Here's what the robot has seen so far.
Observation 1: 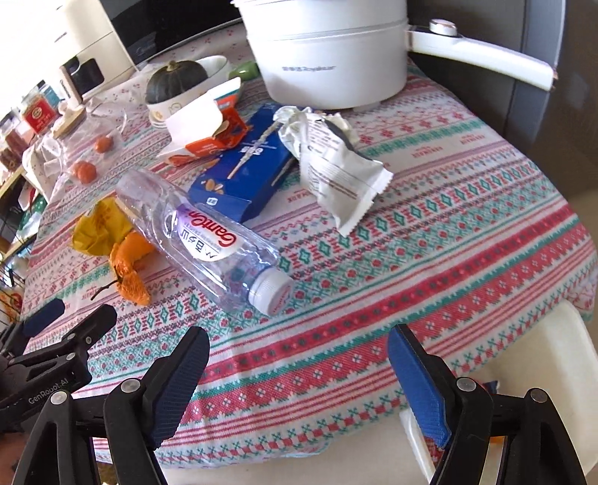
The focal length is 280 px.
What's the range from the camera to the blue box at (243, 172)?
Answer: Roughly 272 millimeters
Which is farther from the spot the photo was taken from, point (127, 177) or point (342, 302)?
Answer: Point (127, 177)
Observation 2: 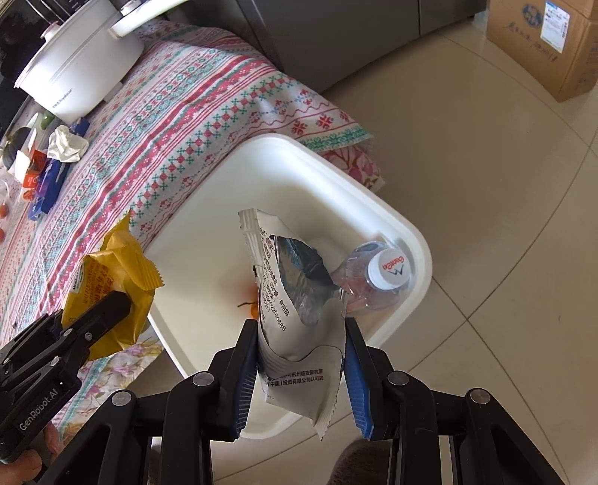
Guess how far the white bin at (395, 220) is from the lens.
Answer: Roughly 204 millimeters
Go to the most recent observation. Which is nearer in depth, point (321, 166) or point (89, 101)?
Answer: Point (321, 166)
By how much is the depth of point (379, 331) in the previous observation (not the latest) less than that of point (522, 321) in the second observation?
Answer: 171 millimeters
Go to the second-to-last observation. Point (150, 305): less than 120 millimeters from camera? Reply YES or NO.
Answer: NO
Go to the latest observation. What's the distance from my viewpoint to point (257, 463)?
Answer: Roughly 416 millimeters
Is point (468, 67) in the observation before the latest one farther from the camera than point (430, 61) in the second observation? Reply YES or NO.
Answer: NO
